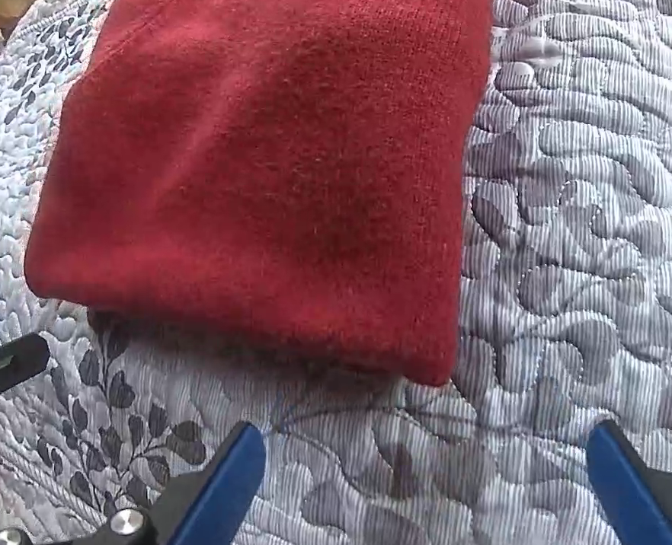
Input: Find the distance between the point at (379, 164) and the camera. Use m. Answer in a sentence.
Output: In this image, the depth of the point at (379, 164) is roughly 0.157 m.
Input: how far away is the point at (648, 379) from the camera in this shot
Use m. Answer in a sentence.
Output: The point at (648, 379) sits 0.142 m from the camera.
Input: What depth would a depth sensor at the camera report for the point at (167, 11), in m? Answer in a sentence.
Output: The scene depth at the point at (167, 11) is 0.227 m.
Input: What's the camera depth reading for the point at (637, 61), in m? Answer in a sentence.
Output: From where the picture was taken, the point at (637, 61) is about 0.169 m away.
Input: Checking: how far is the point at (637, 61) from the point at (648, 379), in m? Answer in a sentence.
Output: As the crow flies, the point at (637, 61) to the point at (648, 379) is 0.144 m.
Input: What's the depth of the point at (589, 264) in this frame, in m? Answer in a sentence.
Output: The range from the camera to the point at (589, 264) is 0.162 m.
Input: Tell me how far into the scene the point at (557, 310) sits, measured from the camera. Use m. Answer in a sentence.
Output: The camera's distance to the point at (557, 310) comes out to 0.163 m.
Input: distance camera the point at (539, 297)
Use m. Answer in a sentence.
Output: In camera coordinates, the point at (539, 297) has a depth of 0.167 m.
